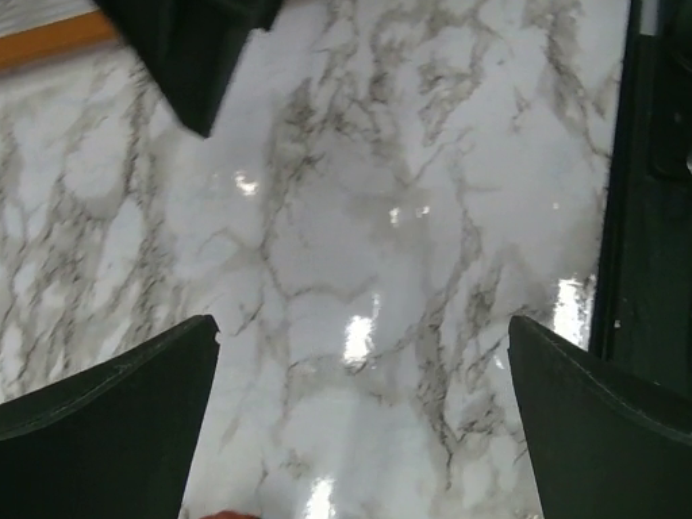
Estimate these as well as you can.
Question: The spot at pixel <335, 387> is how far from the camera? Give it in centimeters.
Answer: 29.6 cm

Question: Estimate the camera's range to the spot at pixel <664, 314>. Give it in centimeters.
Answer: 28.2 cm

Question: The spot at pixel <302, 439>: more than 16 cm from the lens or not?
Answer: Yes

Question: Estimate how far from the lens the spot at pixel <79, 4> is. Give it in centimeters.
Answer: 42.6 cm

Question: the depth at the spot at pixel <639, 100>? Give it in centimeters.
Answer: 33.0 cm

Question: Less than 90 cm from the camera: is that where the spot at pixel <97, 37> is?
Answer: Yes

